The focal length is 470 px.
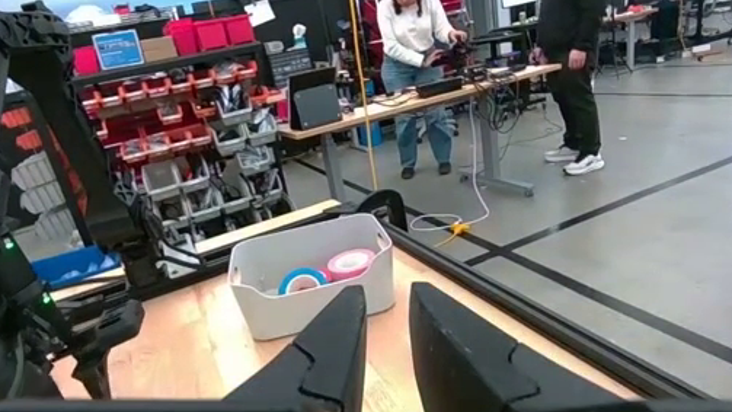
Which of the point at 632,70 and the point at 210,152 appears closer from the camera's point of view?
the point at 210,152

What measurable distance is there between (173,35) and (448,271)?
202.5cm

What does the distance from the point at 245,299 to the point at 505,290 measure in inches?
11.45

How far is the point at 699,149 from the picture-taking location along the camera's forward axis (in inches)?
133.42

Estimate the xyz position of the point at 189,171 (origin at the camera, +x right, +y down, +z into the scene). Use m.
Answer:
(-0.879, -0.173, 2.310)

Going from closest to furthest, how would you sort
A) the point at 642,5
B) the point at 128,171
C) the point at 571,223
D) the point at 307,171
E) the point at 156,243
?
1. the point at 156,243
2. the point at 128,171
3. the point at 571,223
4. the point at 307,171
5. the point at 642,5

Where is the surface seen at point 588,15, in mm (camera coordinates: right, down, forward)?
(1275, -1095, 2815)

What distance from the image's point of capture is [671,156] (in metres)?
3.336

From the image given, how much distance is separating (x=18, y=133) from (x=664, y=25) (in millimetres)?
6167

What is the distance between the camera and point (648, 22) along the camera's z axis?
5.602m

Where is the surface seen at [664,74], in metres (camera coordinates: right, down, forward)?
(3.372, -1.481, 5.568)

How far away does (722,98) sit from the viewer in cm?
449.2

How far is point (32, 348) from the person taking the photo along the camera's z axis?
0.369 metres

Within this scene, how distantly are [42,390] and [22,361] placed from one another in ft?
0.127

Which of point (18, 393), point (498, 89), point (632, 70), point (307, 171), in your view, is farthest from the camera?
point (632, 70)

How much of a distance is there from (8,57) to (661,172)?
135.76 inches

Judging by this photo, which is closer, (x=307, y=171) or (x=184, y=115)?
(x=184, y=115)

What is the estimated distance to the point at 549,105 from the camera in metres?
5.335

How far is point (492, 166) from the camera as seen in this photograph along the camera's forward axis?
336.6cm

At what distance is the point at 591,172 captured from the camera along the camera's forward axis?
130.62 inches

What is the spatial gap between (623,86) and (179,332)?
601.0 centimetres

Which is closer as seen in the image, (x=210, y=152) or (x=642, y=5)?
(x=210, y=152)

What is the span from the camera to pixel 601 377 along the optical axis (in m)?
0.404
